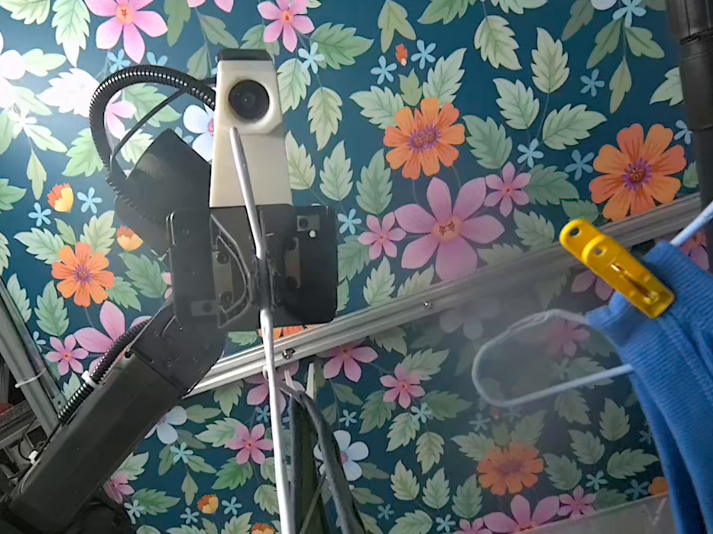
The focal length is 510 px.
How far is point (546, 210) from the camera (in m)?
0.680
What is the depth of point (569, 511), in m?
0.830
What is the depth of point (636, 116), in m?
0.639
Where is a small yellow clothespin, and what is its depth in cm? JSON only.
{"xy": [593, 248], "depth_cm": 20.2}
